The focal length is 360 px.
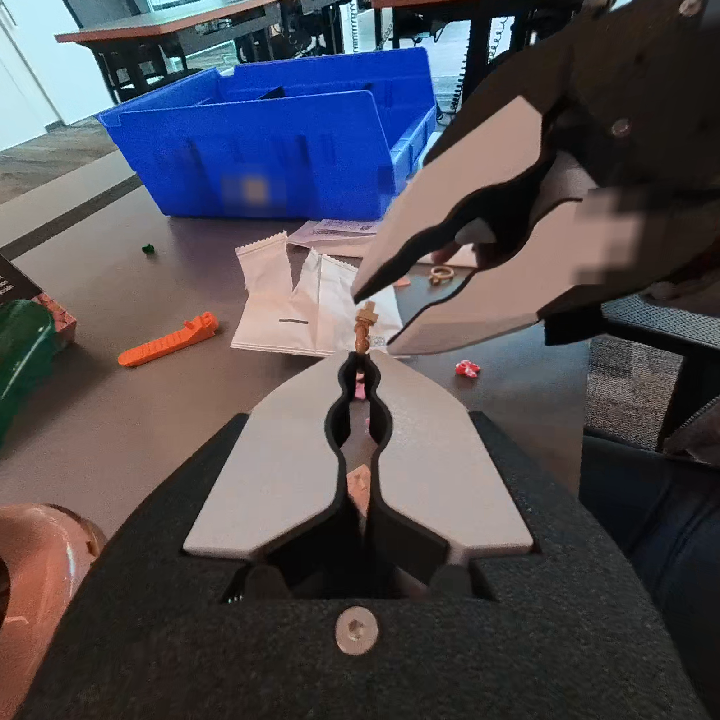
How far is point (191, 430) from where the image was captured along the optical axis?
0.216 m

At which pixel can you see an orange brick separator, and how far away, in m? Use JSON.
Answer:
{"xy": [168, 339], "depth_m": 0.269}

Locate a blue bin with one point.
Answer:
(275, 157)

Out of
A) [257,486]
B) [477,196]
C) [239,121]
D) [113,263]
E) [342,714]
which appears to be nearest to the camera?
[342,714]

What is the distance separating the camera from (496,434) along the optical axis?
0.287ft

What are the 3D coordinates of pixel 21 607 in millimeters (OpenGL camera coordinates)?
(-89, -66, -91)

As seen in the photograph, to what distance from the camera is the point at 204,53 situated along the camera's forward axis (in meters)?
4.427

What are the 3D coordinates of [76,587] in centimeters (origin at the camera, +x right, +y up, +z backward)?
(-8.0, -6.4, -9.8)

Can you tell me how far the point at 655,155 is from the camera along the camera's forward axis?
12.0 cm

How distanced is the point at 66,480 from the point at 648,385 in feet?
4.188

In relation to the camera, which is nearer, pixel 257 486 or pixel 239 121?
pixel 257 486

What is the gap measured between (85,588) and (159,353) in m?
0.233

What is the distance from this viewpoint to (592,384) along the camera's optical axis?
104.6 cm

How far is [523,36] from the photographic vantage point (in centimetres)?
163.2

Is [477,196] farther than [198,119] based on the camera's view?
No

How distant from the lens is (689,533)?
0.765 ft

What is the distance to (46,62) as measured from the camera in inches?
147.87

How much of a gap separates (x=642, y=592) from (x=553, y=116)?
15.1 centimetres

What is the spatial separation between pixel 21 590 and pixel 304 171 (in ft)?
1.126

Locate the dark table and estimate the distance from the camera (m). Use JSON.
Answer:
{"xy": [112, 414], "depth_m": 0.231}
